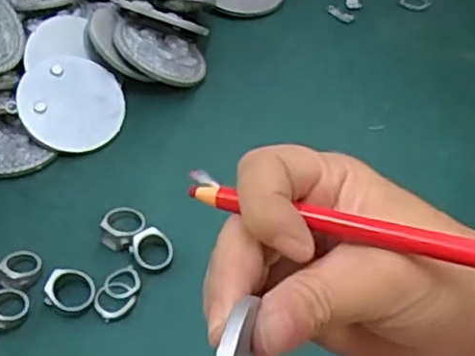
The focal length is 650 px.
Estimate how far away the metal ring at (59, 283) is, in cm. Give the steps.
Edges: (43, 290), (95, 290)
Physical size: about 3.0 cm
Size in the image = 95 - 43 = 52 px
Distance = focal length * physical size / size in the image = 650 * 3.0 / 52 = 37.5 cm
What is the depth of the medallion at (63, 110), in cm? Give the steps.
Edges: (16, 104), (126, 104)
Physical size: about 7.8 cm
Size in the image = 126 - 16 = 110 px
Distance = focal length * physical size / size in the image = 650 * 7.8 / 110 = 46.1 cm
